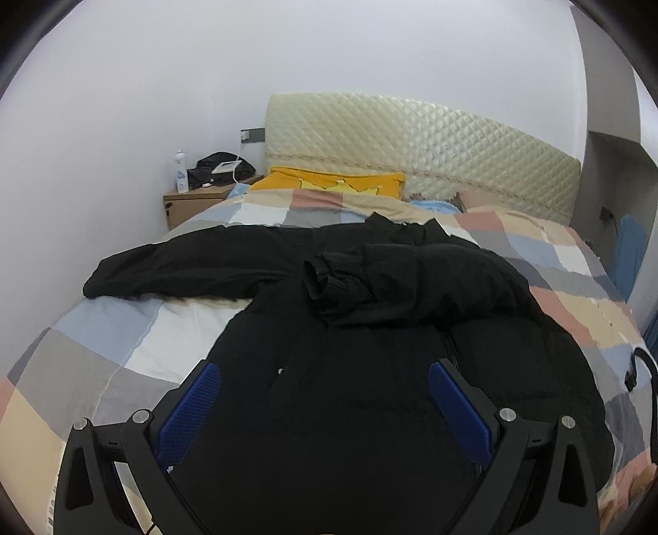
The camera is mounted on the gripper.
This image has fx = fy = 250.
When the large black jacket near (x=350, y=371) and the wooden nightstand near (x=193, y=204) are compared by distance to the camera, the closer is the large black jacket.
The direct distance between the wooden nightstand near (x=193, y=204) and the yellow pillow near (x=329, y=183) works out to 66.2 cm.
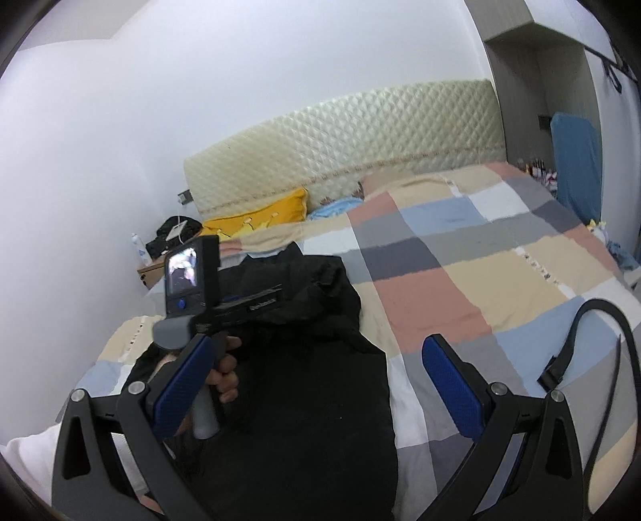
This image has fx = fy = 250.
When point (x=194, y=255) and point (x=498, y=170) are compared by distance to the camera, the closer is point (x=194, y=255).
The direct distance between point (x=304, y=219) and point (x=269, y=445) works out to 96.0 cm.
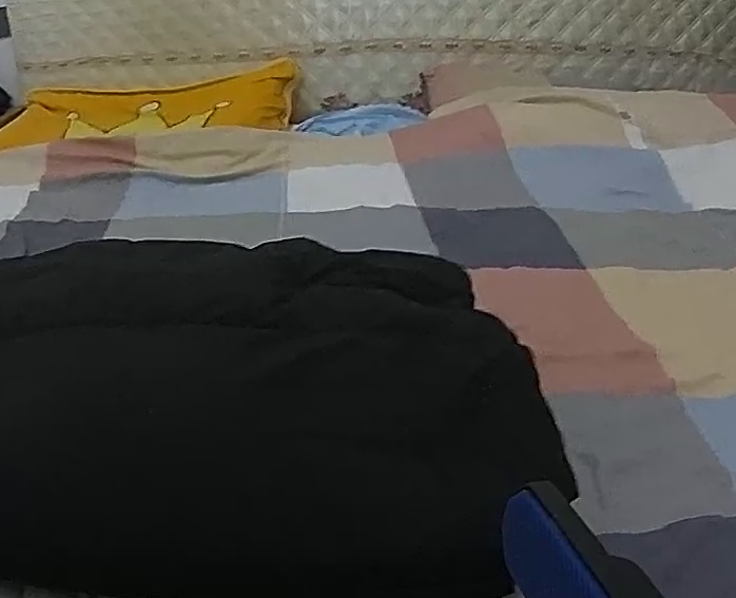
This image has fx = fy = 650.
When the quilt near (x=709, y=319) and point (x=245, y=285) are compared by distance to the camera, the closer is point (x=245, y=285).
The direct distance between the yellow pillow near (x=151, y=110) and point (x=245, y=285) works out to 84.9 cm.
